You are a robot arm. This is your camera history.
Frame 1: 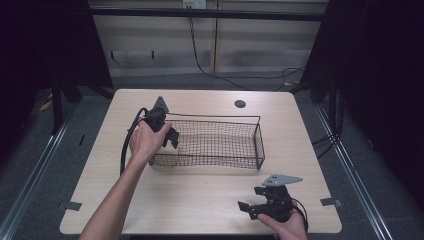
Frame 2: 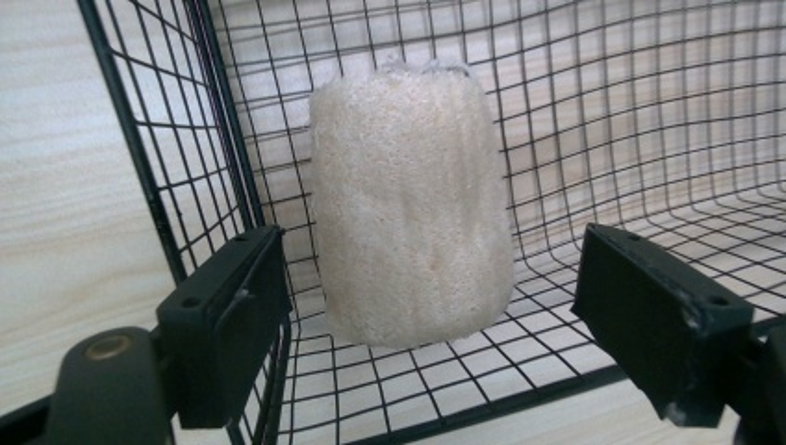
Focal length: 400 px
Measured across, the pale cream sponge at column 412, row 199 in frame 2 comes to 2.4 in.
